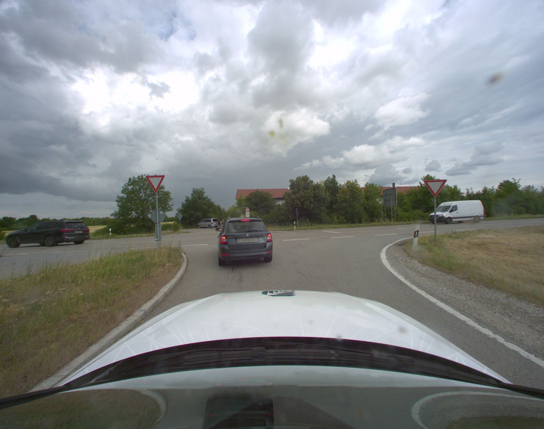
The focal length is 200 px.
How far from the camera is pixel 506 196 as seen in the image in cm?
4304

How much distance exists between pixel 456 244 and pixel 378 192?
113ft

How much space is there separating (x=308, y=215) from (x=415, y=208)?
2207 cm

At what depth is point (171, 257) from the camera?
22.5 ft

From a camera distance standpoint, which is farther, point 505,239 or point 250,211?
point 250,211

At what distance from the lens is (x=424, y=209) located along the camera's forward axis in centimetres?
3815

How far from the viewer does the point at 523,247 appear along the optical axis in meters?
7.51

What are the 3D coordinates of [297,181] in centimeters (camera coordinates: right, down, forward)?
(343, -513, 3273)

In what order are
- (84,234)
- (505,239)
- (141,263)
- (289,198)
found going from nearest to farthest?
1. (141,263)
2. (505,239)
3. (84,234)
4. (289,198)

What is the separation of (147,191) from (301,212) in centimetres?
2252

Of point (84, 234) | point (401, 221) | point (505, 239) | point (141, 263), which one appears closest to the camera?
point (141, 263)

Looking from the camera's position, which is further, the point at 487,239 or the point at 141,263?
the point at 487,239

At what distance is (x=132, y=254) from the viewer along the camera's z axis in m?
7.67

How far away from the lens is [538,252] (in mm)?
6649

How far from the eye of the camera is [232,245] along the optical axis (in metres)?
5.62

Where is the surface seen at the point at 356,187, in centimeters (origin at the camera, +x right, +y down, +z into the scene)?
(1333, -421, 3354)

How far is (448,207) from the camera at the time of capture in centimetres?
2464

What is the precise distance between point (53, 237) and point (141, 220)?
18365mm

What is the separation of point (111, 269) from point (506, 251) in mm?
12201

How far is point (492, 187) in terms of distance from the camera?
147 ft

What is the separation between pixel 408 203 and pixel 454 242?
1251 inches

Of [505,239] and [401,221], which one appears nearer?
[505,239]

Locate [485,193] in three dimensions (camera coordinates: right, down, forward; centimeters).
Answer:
(4111, -377, 3985)
